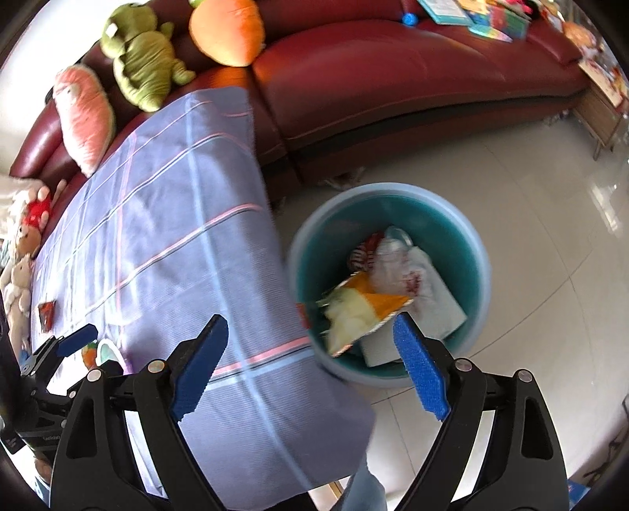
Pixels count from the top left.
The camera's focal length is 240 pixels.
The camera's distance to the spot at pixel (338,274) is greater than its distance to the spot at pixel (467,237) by one hundred sixty-four millimetres.
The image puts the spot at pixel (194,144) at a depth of three hundred six millimetres.
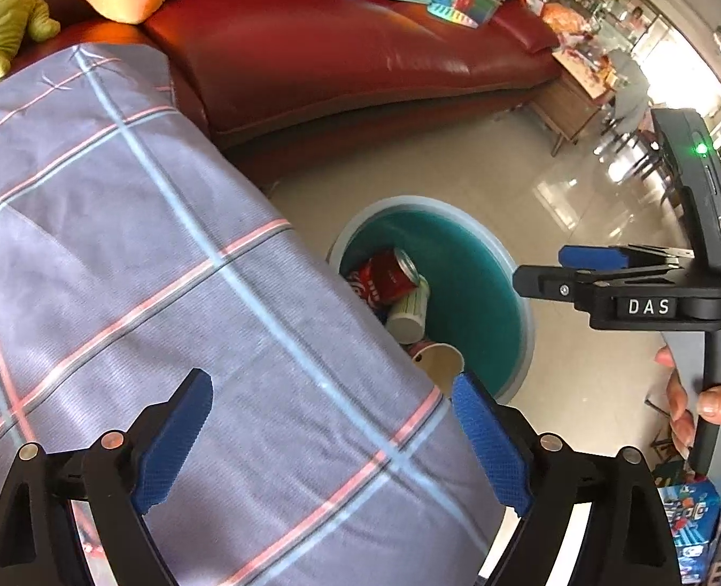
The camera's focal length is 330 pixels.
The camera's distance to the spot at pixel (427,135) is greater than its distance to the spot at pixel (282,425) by nine hundred forty-nine millimetres.
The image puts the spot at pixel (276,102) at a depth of four hundred twenty-nine millimetres.
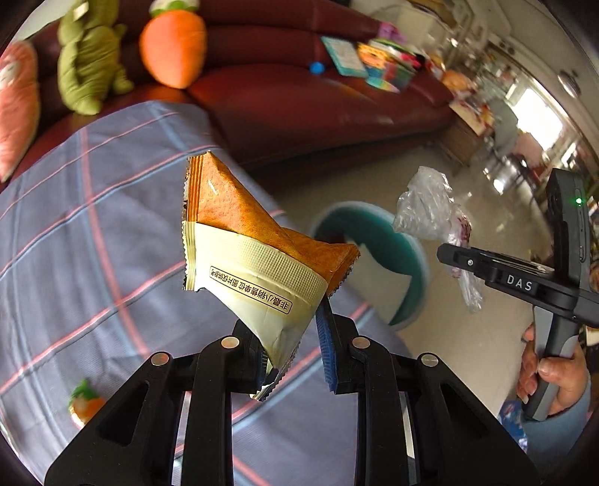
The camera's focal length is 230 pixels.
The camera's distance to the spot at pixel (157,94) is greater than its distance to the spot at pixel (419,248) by one hundred forty-one millimetres.
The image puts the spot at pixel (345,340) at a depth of eighty millimetres.
